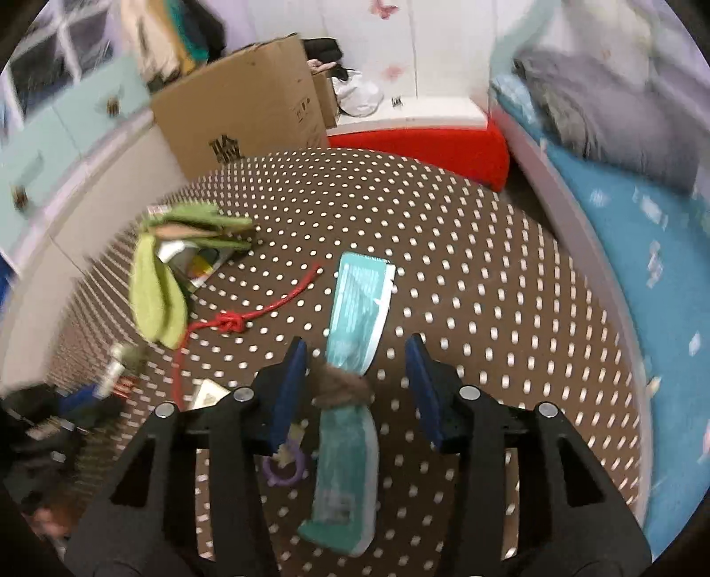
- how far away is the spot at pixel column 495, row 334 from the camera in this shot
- It's roughly 123 mm from the lens.
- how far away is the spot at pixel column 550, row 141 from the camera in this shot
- It's roughly 696 mm from the lens.
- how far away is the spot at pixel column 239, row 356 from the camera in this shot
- It's roughly 139 mm from the lens.
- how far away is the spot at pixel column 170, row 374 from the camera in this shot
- It's roughly 137 mm from the lens.
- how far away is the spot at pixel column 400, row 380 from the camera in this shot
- It's roughly 119 mm from the lens.
